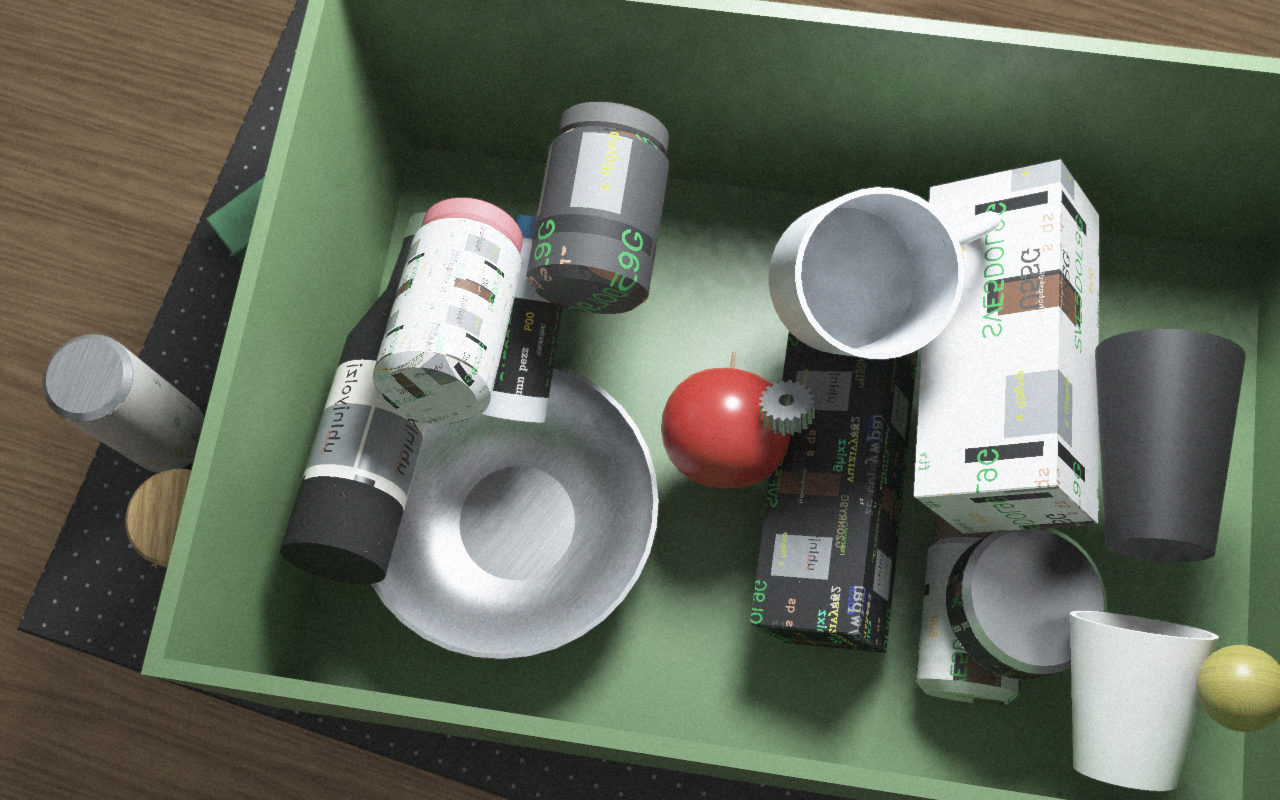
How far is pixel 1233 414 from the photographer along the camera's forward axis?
2.442 ft

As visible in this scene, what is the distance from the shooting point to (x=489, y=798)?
57.75 inches

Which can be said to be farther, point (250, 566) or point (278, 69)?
point (278, 69)

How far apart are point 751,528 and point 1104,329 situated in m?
0.27

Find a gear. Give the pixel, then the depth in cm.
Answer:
(787, 407), 77.6 cm

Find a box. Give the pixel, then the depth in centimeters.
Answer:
(837, 504), 81.6 centimeters

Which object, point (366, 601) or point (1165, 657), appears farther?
point (366, 601)

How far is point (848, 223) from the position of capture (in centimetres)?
81.9

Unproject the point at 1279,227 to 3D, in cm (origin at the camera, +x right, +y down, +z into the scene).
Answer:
(41.1, -11.1, 89.5)

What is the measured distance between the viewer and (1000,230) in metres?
0.79

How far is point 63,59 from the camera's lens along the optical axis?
1741 mm

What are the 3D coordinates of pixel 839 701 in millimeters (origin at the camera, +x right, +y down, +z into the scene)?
(123, 186, 859)

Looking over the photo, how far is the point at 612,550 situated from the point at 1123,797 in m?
0.34

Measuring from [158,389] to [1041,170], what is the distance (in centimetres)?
53.6

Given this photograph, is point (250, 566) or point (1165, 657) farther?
point (250, 566)

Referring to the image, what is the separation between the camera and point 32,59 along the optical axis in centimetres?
174.3

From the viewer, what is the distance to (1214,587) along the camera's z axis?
0.87 meters

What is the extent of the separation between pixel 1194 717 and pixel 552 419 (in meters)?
0.41

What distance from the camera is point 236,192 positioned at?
97.8 centimetres
